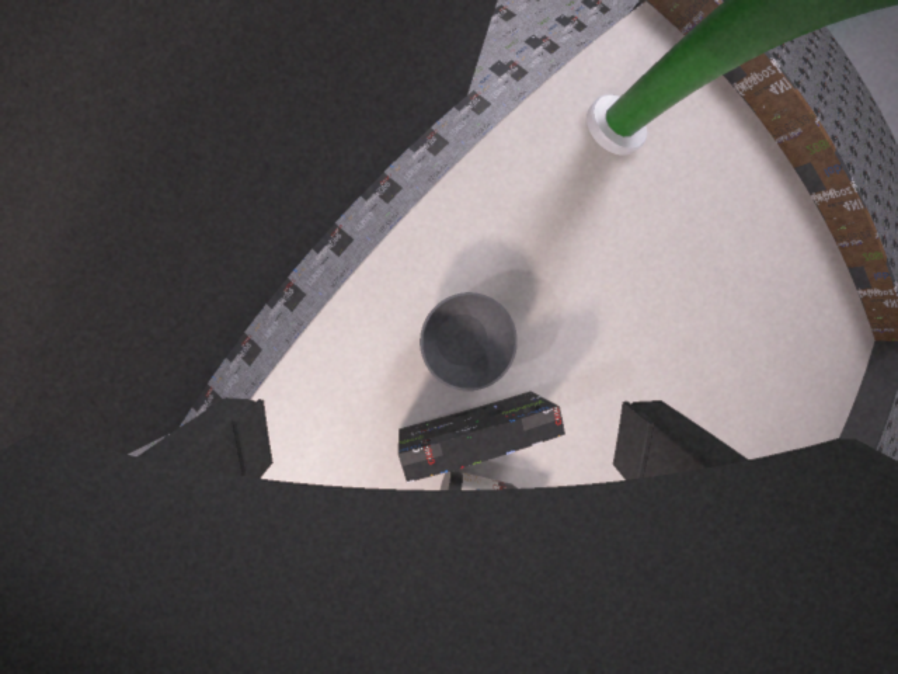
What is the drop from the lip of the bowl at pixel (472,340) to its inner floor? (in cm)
~5.0 centimetres

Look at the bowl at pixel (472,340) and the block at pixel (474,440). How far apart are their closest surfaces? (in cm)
~3.0 centimetres

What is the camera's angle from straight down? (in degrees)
~7 degrees

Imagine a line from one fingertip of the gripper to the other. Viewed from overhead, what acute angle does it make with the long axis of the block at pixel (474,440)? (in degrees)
~15 degrees

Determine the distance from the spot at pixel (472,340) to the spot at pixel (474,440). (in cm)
~12.7 centimetres

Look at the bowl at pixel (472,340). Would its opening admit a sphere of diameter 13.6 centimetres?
no

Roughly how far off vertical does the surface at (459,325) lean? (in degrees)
~90 degrees

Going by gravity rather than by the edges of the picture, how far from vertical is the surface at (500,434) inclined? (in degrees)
~89 degrees

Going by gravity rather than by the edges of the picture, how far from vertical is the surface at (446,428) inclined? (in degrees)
~0 degrees

